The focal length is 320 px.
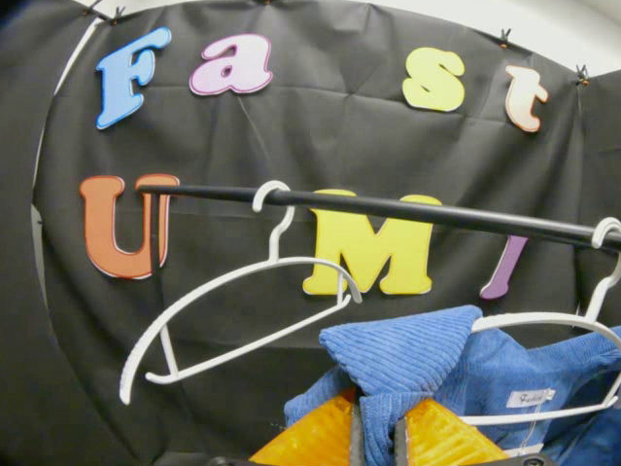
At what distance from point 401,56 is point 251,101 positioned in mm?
379

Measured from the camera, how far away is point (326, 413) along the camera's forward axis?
11.0 cm

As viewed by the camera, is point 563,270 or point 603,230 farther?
point 563,270

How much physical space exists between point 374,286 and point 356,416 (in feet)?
2.004

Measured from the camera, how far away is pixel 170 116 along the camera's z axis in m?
0.634

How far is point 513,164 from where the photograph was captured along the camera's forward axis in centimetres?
66.6

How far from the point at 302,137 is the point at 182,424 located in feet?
3.274

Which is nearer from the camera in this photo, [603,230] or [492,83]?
[603,230]

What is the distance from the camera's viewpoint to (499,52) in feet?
1.977

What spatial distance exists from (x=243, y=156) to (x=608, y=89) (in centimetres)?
105.4

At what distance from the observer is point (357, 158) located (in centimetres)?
66.3

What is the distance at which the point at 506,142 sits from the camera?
0.645m

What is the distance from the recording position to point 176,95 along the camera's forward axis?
0.624 meters

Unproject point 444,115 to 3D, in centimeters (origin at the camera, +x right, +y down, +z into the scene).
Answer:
(30.9, -33.4, 64.9)

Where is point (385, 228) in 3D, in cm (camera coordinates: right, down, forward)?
(16.7, -1.3, 67.7)

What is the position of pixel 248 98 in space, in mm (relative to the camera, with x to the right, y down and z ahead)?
(-157, -342, 634)

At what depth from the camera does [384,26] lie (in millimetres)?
601

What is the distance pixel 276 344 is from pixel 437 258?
0.457 metres

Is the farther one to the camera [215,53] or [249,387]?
[249,387]

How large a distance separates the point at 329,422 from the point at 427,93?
75.7 centimetres

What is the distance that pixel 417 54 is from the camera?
612 millimetres
